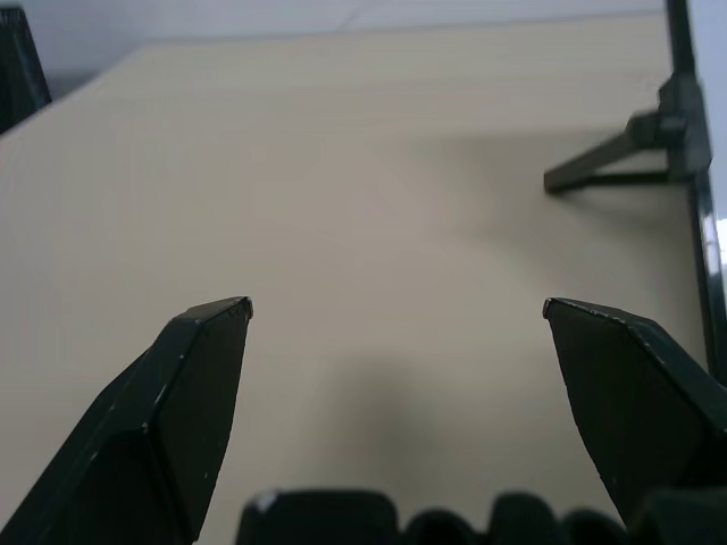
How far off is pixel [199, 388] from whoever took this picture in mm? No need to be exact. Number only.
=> 71
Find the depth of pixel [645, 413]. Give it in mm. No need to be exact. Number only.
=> 69
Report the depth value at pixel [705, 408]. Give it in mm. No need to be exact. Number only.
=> 60
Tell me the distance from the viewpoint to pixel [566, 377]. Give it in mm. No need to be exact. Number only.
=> 94
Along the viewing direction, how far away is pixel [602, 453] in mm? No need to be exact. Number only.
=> 79
